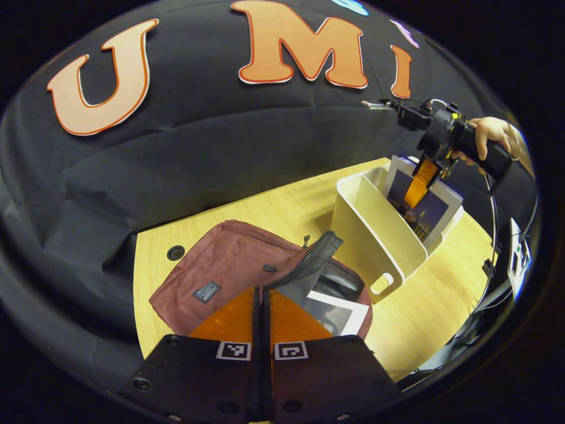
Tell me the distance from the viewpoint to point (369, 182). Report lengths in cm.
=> Around 38.3 cm.
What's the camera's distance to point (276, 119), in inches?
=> That's 15.8 in.
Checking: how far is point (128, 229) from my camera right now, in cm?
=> It's roughly 42.3 cm from the lens.
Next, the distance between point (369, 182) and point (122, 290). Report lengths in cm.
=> It's about 72.9 cm.
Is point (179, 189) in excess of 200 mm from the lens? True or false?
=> true
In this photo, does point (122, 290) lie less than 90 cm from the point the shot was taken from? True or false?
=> true
